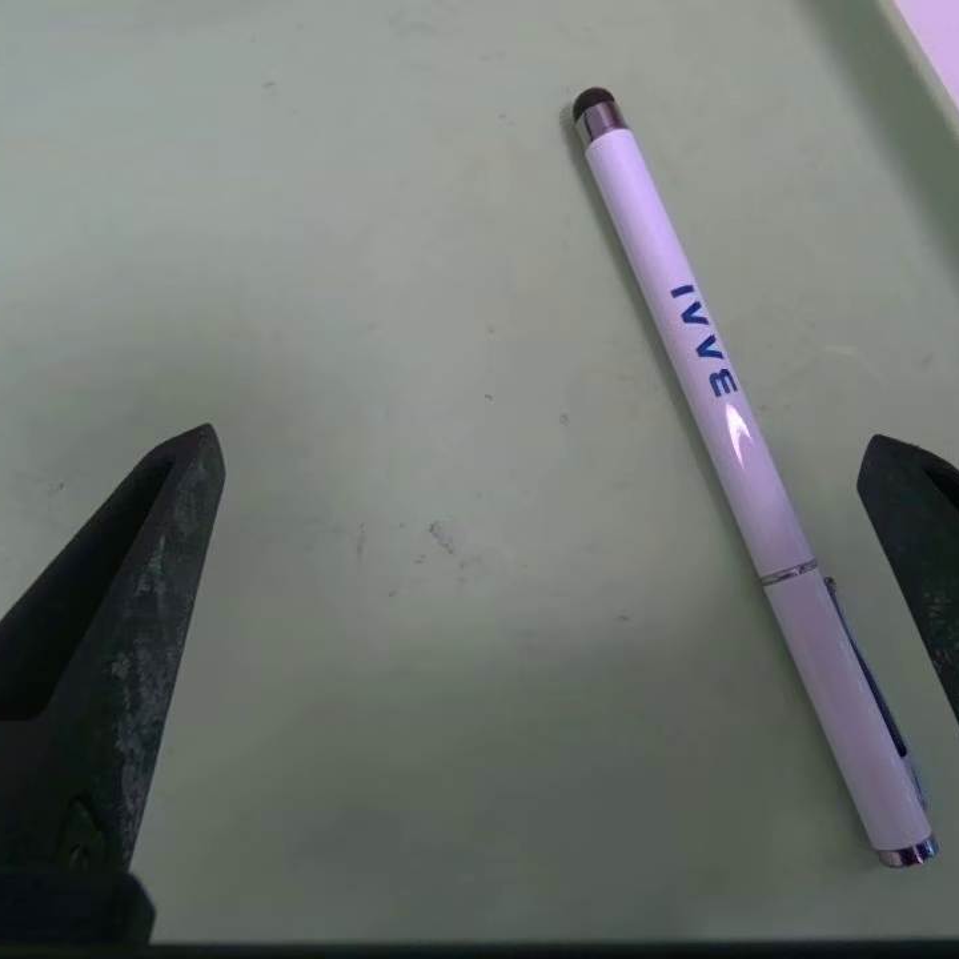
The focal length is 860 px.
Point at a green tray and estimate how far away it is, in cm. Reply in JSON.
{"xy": [21, 201], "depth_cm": 16.6}
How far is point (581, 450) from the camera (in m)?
0.151
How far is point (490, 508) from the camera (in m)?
0.150
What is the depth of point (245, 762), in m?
0.146
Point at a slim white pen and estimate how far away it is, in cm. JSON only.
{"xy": [741, 441], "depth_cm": 14.2}
